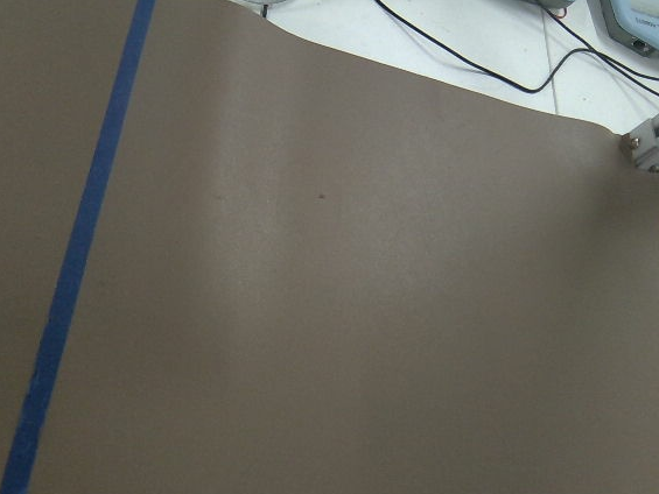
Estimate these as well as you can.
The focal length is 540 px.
Q1. Is it the case that pixel x=601, y=175 lies farther from the camera than pixel x=602, y=493? Yes or no?
A1. Yes.

Q2. Find the distance between pixel x=561, y=263 and the camera. Answer in a sentence.
A2. Pixel x=561, y=263 lies at roughly 358mm from the camera.

Q3. From the camera, how far is pixel x=327, y=141? Answer in a sentence.
A3. The estimated depth of pixel x=327, y=141 from the camera is 336mm.

Q4. Which would the camera see as farther away: pixel x=479, y=241 or pixel x=644, y=196? Answer in a sentence.
A4. Of pixel x=479, y=241 and pixel x=644, y=196, the more remote from the camera is pixel x=644, y=196.

Q5. In this photo, does pixel x=516, y=162 lie less than 940mm from the point the shot was taken from? Yes or no?
A5. Yes.

Q6. So how far is pixel x=601, y=175 from pixel x=602, y=493? Answer in a sentence.
A6. The direct distance between pixel x=601, y=175 and pixel x=602, y=493 works out to 226mm.

